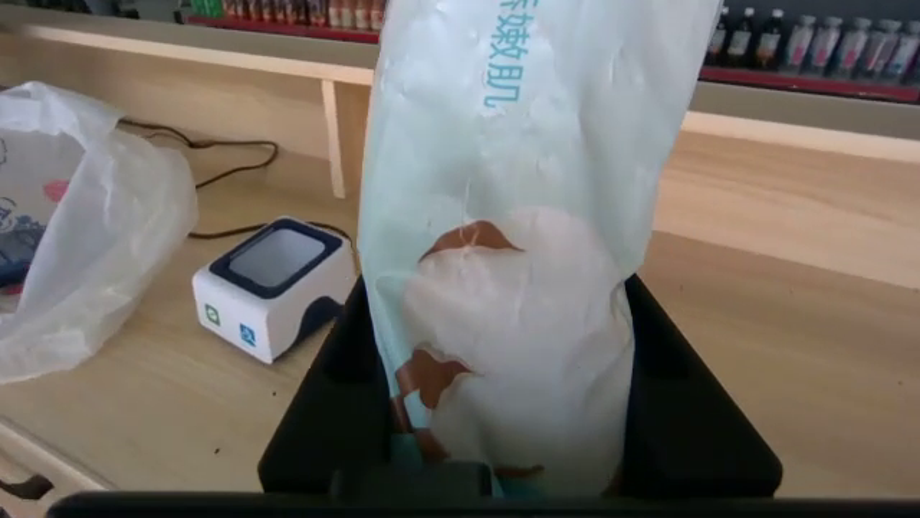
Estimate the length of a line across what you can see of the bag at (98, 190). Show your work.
Actual span ≈ 22.2 cm
Opposite edges: (98, 102), (98, 348)
Apparent span = 348 − 102 = 246 px
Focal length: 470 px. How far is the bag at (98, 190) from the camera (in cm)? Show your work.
Distance from the camera = focal length × actual span ÷ apparent span = 470 × 22.2 ÷ 246 = 42.4 cm
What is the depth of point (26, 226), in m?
0.518
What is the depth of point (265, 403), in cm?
35.5
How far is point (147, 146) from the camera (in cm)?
45.6
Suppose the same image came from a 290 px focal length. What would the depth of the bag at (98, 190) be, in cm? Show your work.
Distance from the camera = focal length × actual span ÷ apparent span = 290 × 22.2 ÷ 246 = 26.2 cm
